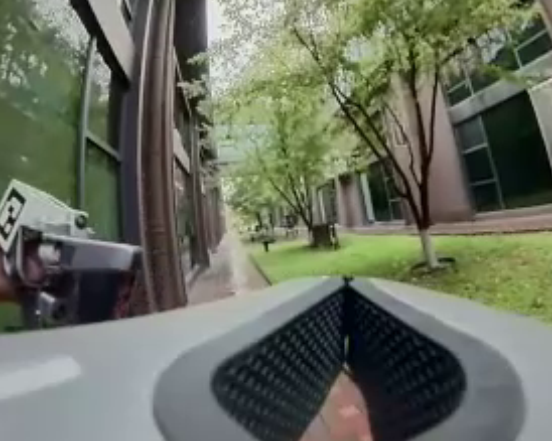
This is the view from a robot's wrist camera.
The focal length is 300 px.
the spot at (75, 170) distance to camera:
6.3 ft
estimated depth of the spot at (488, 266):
10.3 ft
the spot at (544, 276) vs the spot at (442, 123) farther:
the spot at (442, 123)
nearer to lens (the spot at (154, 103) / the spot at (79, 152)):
the spot at (79, 152)
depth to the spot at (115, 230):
8.8 ft
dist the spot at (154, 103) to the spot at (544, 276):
15.1 ft
